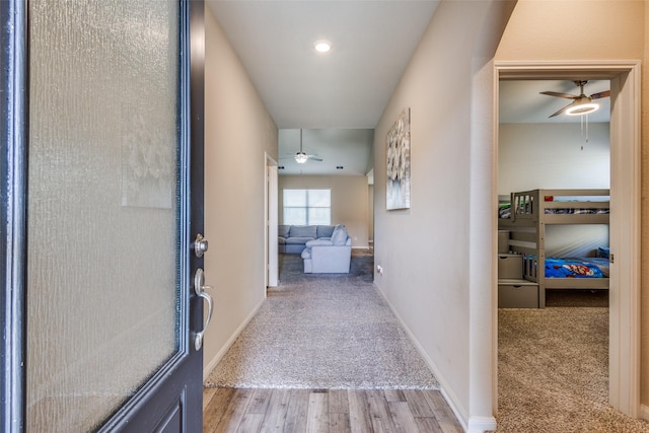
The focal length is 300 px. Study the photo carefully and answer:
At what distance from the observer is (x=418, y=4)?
6.44 ft

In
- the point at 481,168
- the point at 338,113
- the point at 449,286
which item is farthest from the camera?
the point at 338,113

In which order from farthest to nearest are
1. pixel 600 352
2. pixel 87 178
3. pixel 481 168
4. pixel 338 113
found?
pixel 338 113 → pixel 600 352 → pixel 481 168 → pixel 87 178

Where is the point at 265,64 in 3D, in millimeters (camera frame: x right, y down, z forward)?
(-558, -1431, 2785)

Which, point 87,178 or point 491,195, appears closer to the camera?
point 87,178

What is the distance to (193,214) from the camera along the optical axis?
90 centimetres

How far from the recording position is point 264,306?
3531mm

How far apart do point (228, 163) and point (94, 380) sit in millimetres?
2039

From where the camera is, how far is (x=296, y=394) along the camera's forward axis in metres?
1.81

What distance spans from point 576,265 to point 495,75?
11.5ft

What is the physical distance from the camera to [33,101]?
44cm

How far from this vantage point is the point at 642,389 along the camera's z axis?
1.55m

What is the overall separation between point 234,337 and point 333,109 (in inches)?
116

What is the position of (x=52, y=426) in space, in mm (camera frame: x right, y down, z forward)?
(-448, 346, 487)

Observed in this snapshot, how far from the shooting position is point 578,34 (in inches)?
61.6

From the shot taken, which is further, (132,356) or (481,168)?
(481,168)

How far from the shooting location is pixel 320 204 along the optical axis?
34.3ft

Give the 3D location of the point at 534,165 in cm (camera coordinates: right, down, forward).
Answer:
(354, -85, 498)

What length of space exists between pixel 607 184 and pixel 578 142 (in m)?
0.84

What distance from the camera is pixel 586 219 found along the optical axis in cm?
361

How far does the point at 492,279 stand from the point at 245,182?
2.32 metres

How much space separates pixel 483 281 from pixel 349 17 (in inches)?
76.6
